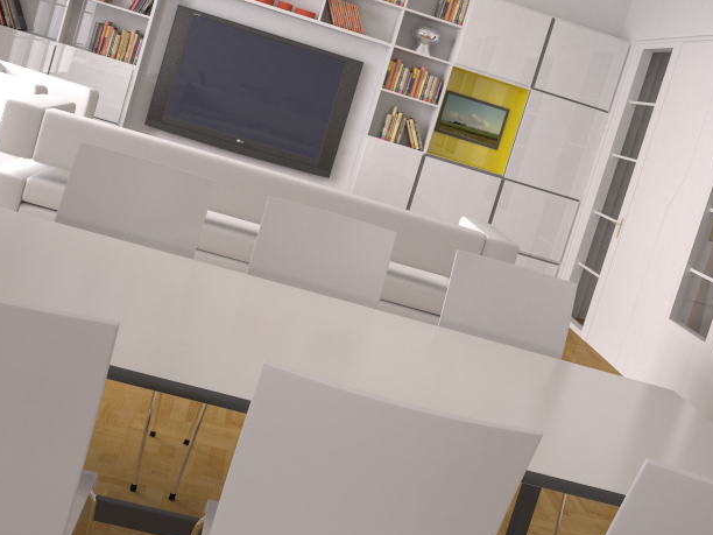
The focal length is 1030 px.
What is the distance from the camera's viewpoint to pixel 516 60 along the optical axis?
8.87m

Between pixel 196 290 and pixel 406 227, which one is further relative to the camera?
pixel 406 227

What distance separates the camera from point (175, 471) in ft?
11.5

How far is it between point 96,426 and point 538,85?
6.19 meters

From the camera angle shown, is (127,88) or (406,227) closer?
(406,227)

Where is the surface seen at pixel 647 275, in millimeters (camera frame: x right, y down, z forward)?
(2068, 60, 7258)

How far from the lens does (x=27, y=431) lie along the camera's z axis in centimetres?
169

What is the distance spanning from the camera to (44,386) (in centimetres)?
166

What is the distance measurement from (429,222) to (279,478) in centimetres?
357

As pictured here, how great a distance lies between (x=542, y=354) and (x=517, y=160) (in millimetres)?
5854

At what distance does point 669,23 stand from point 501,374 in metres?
6.04

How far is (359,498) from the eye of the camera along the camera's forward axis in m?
1.74

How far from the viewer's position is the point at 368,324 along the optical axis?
10.1 ft

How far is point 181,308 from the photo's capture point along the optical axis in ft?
8.64

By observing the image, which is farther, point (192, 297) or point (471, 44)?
point (471, 44)

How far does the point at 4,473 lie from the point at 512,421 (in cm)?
122

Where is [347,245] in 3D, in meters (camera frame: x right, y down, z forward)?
(-0.03, -0.08, 3.69)

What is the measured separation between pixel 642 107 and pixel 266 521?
305 inches

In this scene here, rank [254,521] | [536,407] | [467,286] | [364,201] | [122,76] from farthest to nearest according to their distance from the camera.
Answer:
[122,76] > [364,201] > [467,286] > [536,407] > [254,521]

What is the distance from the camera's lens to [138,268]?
292 centimetres

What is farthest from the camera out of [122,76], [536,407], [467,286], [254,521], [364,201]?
[122,76]

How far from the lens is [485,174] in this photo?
29.7 feet

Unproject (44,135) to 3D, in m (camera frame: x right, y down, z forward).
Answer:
(-1.49, -0.63, 5.01)
